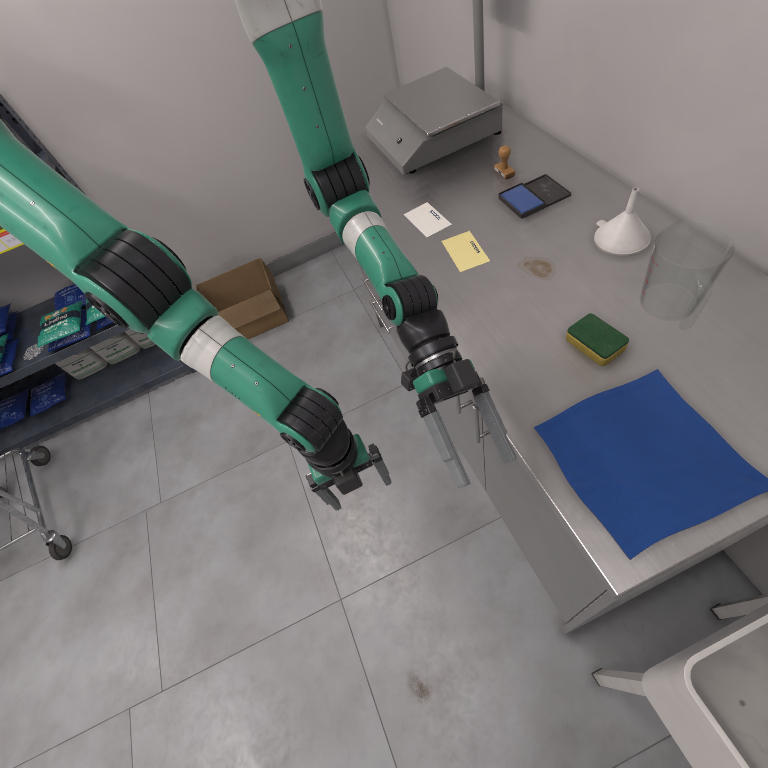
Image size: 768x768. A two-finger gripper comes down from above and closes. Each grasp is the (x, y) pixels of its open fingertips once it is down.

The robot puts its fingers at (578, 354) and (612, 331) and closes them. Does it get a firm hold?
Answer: Yes

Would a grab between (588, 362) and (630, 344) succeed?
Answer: Yes

